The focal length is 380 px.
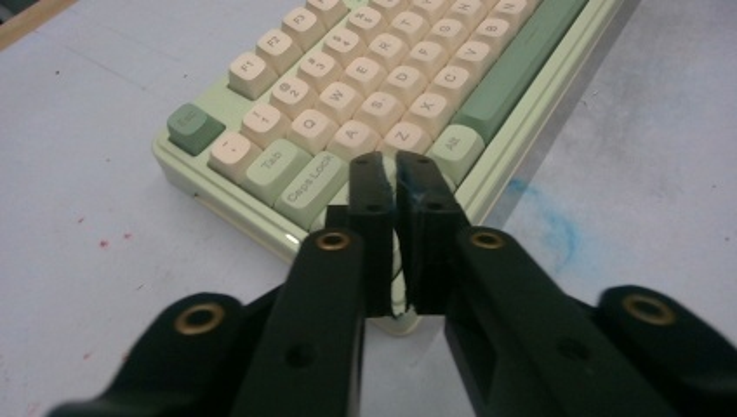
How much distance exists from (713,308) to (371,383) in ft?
0.402

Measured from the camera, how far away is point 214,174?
159mm

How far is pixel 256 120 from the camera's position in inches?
6.34

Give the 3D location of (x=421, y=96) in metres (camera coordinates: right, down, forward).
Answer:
(0.023, -0.048, 0.162)

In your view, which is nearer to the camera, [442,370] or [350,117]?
[442,370]

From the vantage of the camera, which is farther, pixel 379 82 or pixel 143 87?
pixel 143 87

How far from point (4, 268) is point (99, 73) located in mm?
144

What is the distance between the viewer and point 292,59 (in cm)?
18.4

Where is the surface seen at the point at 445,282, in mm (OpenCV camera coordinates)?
(18, 17, 88)

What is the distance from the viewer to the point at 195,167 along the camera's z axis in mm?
162

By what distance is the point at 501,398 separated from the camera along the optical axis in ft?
0.199

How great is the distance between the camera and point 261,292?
15.8cm

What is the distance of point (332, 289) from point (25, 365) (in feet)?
0.564

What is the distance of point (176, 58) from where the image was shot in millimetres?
255

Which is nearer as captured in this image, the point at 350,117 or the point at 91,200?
the point at 350,117

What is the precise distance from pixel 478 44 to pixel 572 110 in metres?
0.057

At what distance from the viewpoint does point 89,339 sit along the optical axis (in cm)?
15.8

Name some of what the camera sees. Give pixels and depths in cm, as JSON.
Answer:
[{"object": "keyboard", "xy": [348, 96], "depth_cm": 16.6}]
